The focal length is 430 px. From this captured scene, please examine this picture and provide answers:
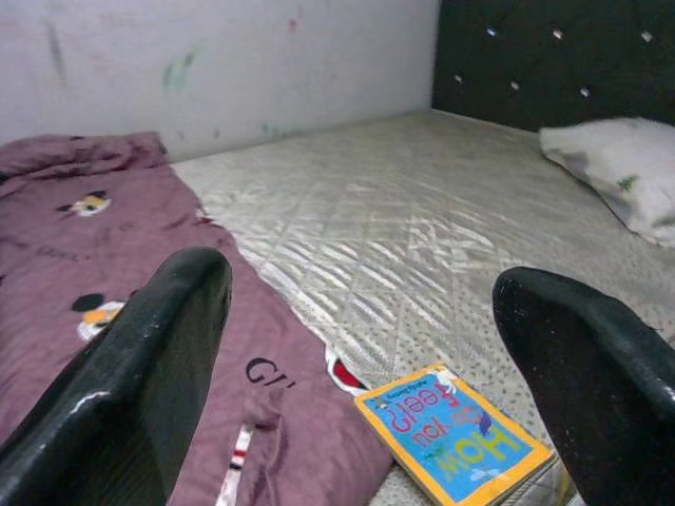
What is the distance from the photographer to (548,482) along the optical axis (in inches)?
19.18

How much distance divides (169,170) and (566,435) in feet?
4.36

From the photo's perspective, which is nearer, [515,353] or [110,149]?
[515,353]

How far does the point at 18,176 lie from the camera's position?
1.13 metres

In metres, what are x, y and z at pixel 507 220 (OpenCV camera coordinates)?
(0.409, -0.073, 1.027)

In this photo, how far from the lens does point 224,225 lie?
3.381 feet

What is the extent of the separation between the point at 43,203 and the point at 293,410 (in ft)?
3.06

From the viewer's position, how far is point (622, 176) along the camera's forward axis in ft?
3.37

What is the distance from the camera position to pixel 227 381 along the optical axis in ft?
1.92

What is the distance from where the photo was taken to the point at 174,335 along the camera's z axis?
2.72 inches

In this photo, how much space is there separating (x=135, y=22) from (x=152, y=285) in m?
1.44

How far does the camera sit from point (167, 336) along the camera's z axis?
0.07m

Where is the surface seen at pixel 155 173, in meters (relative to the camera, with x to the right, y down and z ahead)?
(-0.528, -0.225, 1.232)

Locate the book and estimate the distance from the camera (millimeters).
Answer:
(452, 448), 497 millimeters

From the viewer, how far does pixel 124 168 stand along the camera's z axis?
1.24 m

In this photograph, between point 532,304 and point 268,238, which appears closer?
point 532,304

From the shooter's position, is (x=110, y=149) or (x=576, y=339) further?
(x=110, y=149)

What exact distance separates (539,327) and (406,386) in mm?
532
